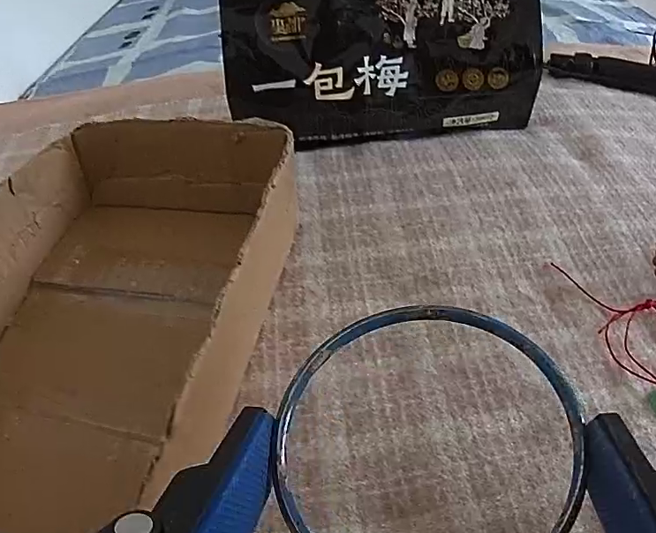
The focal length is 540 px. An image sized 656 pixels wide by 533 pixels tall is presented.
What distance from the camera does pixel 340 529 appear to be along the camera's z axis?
0.19m

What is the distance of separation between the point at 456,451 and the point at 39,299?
9.70 inches

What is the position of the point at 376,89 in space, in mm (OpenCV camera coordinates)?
(32, -128, 378)

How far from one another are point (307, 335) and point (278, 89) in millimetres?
187

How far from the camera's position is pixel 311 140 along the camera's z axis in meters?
0.41

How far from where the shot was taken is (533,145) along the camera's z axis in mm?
388

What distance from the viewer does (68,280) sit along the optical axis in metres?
0.30

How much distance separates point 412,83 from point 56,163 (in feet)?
0.83

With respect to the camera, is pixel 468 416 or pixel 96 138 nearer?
pixel 468 416

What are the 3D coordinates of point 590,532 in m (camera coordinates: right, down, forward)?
(0.098, 0.105, 0.175)

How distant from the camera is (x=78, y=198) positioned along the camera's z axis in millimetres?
344

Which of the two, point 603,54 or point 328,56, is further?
point 603,54

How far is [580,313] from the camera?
0.849ft

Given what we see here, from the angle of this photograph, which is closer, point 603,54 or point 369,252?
point 369,252

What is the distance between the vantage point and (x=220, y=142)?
30.9 centimetres

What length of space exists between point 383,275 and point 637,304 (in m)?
0.14

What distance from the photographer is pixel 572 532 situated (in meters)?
0.18

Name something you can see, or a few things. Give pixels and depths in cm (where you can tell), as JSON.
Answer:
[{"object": "thin dark-blue rigid ring bangle", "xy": [428, 457]}, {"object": "pinkish plaid blanket", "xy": [477, 191], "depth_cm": 34.4}, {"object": "open brown cardboard tray", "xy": [71, 332], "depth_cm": 27.1}]
